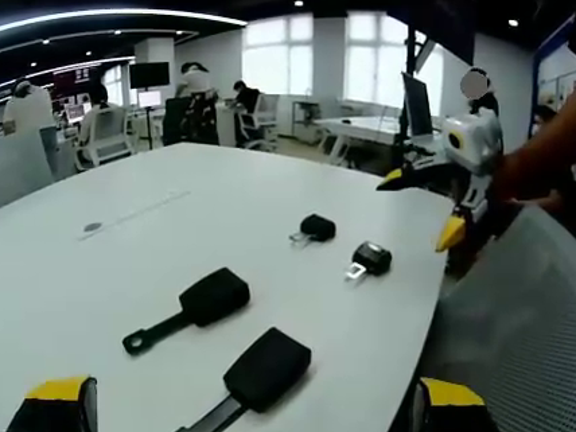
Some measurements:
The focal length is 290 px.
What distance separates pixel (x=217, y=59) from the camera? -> 500.8 cm.
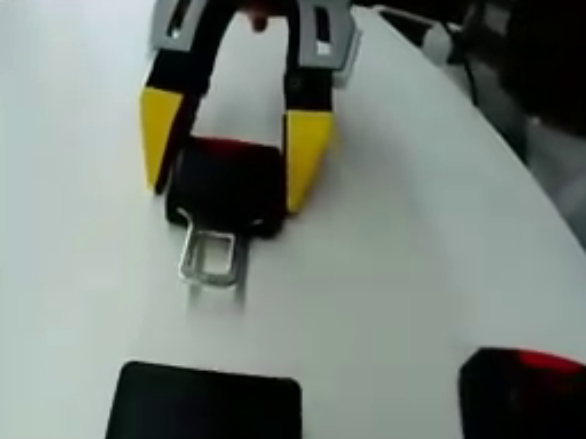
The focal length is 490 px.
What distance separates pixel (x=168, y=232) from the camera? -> 21.2 cm.
